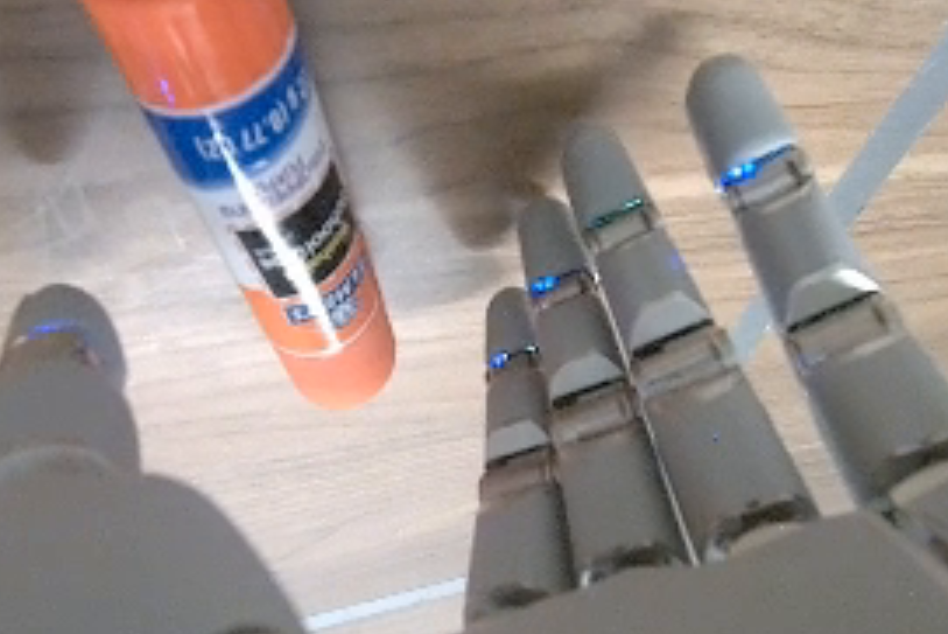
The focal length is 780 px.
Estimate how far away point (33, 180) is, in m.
0.144
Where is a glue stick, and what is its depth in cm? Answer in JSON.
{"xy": [250, 138], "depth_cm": 11.9}
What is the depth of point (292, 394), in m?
0.222
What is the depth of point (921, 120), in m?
0.210
